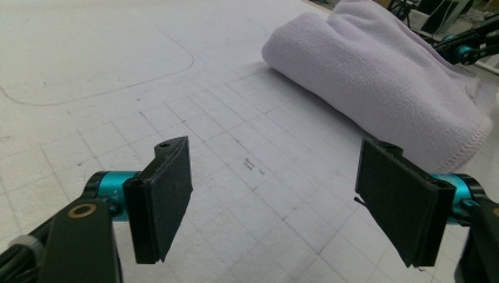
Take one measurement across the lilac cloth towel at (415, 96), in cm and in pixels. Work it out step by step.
Real size ≈ 16.9 cm
Endpoints: (297, 17), (483, 142)
Apparent size = √((483 - 297)² + (142 - 17)²) = 224 px
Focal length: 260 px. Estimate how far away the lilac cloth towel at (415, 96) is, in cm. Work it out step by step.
Distance = focal length · real size / apparent size = 260 · 16.9 / 224 = 19.6 cm
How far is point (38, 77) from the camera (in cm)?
18.4
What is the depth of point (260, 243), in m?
0.128
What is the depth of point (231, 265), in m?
0.117
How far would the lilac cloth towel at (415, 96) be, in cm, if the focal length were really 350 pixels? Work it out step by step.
Distance = focal length · real size / apparent size = 350 · 16.9 / 224 = 26.4 cm
